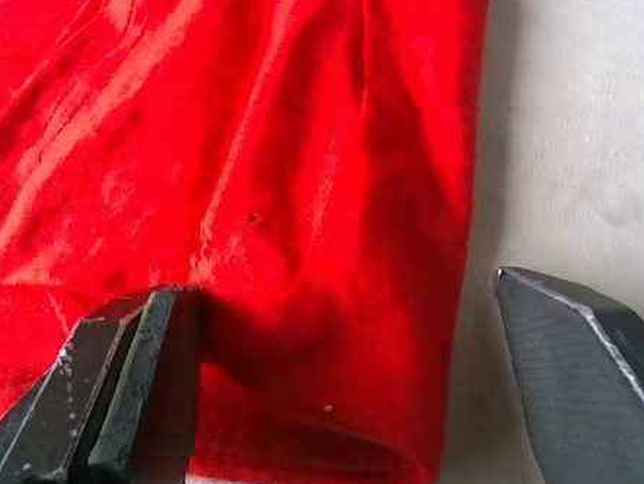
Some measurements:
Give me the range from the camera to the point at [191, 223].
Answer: 10.9 centimetres
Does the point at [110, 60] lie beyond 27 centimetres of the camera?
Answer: no
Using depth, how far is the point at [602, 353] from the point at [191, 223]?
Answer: 7.2 centimetres
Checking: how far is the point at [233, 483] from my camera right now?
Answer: 9.4 centimetres
